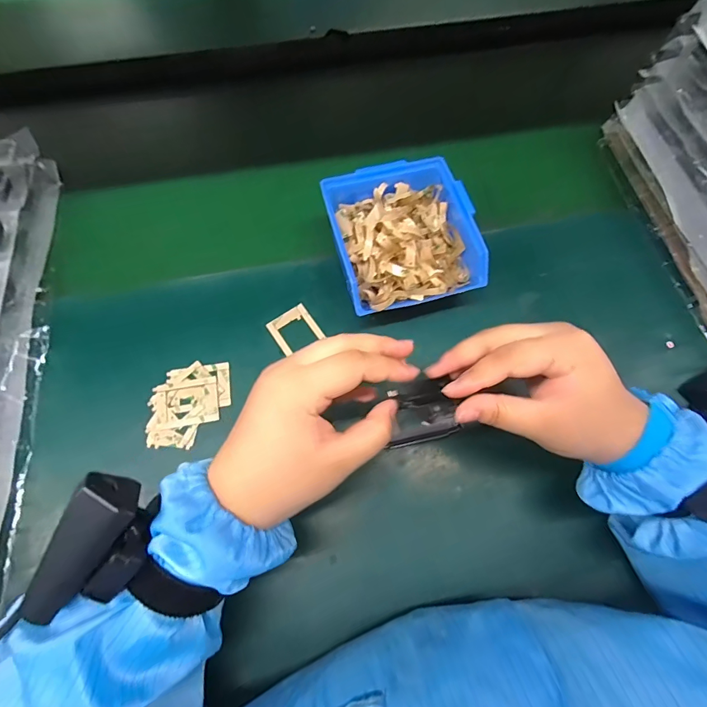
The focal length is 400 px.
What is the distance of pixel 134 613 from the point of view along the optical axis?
214 mm

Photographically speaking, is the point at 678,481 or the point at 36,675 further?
the point at 678,481

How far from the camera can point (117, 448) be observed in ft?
1.136

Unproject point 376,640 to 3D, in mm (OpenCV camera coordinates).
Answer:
(15, 179, 254)

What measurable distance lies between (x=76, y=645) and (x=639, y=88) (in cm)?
63.2

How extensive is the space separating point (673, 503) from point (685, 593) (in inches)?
3.40

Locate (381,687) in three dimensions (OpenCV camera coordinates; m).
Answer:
(0.015, 0.175, 0.214)

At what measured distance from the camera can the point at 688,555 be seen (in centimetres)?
24.8

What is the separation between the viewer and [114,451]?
0.345 m

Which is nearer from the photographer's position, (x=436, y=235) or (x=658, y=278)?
(x=436, y=235)

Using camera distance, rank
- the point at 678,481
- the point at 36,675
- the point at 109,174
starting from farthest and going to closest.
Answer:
1. the point at 109,174
2. the point at 678,481
3. the point at 36,675

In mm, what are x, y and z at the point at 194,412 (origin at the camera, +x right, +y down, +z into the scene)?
(-138, 51, 354)

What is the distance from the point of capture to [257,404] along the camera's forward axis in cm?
22.8

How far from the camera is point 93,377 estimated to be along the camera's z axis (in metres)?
0.368

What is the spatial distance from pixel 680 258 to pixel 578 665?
380mm

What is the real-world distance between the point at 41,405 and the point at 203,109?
607 mm

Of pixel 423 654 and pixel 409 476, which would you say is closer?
pixel 423 654

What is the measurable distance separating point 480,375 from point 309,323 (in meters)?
0.184

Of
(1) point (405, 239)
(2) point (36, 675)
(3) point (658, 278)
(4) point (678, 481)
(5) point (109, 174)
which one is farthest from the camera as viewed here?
(5) point (109, 174)

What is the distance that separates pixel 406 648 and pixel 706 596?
0.200m

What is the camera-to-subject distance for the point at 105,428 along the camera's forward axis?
0.354 metres

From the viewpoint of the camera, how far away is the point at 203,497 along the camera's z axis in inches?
8.83

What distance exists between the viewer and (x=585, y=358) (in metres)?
0.242
